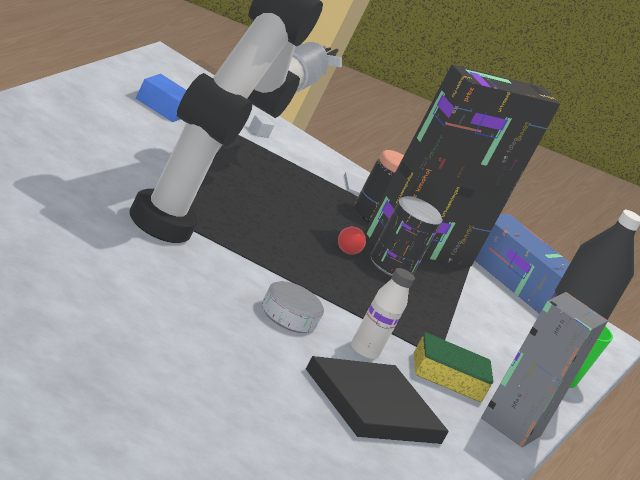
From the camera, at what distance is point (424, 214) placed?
3.408m

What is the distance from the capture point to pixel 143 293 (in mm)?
3019

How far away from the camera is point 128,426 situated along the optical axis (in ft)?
8.846

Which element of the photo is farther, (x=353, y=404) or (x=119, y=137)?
(x=119, y=137)

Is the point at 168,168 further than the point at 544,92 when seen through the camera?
No

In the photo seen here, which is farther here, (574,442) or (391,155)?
(574,442)

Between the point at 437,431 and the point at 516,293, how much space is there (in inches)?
24.97

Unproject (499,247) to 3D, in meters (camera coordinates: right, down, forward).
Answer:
(0.291, 0.012, 3.612)

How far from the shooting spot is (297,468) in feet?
9.159

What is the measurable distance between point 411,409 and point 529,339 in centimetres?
20.3

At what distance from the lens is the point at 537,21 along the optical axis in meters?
6.784

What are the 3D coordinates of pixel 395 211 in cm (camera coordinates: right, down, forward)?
(11.6, -4.4, 341.9)

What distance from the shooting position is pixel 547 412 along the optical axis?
3.128 m

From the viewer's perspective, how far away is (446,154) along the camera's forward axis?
3451 mm

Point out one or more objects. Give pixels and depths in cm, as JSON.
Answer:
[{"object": "block", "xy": [261, 126], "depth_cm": 368.9}, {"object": "box", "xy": [522, 261], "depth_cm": 358.6}]

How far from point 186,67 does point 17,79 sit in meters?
1.850

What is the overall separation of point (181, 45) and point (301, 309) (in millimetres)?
3300

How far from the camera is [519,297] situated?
3599mm
